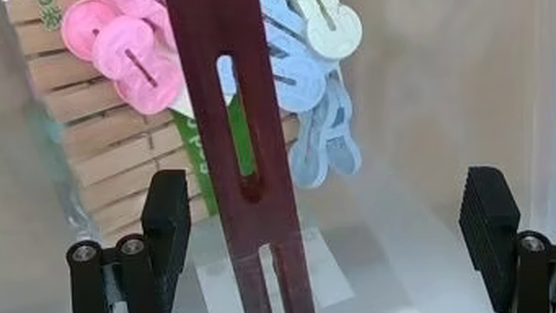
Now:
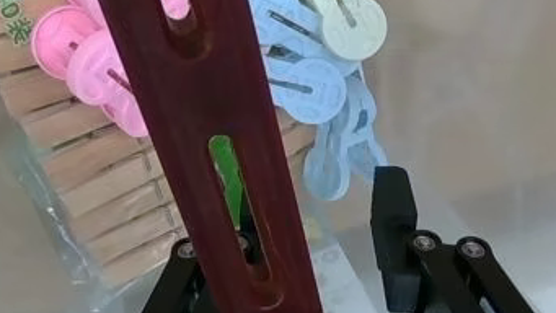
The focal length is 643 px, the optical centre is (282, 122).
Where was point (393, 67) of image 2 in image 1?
[368, 75]
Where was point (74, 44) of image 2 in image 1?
[96, 31]
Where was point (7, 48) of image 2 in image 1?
[40, 32]
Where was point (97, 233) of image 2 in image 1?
[103, 204]
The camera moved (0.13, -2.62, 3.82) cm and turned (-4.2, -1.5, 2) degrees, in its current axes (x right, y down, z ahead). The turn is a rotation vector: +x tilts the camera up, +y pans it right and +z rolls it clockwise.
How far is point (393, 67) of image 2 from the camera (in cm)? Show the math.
Match in image 1: (368, 75)
Lens distortion: small
With the camera's turn undone = (368, 75) rotated by (4.2, 1.5, -2) degrees = (383, 24)
Parallax in y = 24 - 67 = -43 px
Pixels from centre = 24 - 122 = -98 px
Depth = (focal length · move down - pixels from centre · move ahead) / parallax = (643 · (-2.62) - (-98) · 3.82) / (-43) = (-1684.66 - (-374.36)) / (-43) = -1310.3 / (-43) = 30.5 cm
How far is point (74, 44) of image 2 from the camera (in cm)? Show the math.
Match in image 1: (96, 31)
Lens distortion: small
With the camera's turn undone = (96, 31) rotated by (4.2, 1.5, -2) degrees = (108, -10)
Parallax in y = -10 - 44 = -54 px
Pixels from centre = -10 - 122 = -132 px
Depth = (focal length · move down - pixels from centre · move ahead) / parallax = (643 · (-2.62) - (-132) · 3.82) / (-54) = (-1684.66 - (-504.24)) / (-54) = -1180.42 / (-54) = 21.9 cm
